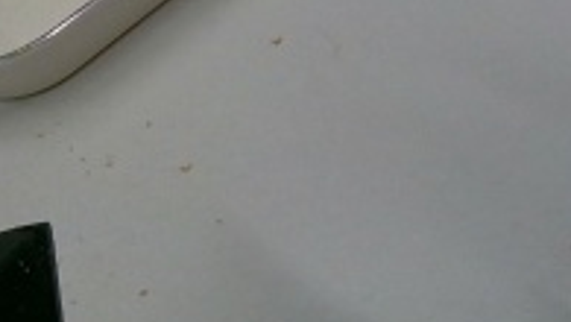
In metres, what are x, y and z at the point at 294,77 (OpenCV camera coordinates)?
(0.002, -0.021, 0.163)

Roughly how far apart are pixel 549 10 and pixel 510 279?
0.251ft

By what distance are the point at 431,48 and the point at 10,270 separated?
0.116m

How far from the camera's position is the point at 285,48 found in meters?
0.170

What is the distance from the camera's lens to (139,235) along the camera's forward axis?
0.469 ft

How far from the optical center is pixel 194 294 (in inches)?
5.17

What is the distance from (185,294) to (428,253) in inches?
2.00

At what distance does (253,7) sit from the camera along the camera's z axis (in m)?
0.182

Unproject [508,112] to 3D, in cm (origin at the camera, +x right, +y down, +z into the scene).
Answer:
(5.1, -1.1, 14.4)

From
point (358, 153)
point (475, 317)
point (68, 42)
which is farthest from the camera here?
point (68, 42)

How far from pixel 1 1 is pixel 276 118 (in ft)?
0.339

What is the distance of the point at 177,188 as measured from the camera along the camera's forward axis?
5.87 inches

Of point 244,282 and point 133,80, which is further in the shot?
point 133,80

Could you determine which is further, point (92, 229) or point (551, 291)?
point (92, 229)

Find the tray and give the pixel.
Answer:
[51,10]

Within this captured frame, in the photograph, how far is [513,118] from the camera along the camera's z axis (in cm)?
14.3

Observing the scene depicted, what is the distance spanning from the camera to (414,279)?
12.4 centimetres

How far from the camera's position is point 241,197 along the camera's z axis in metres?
0.144
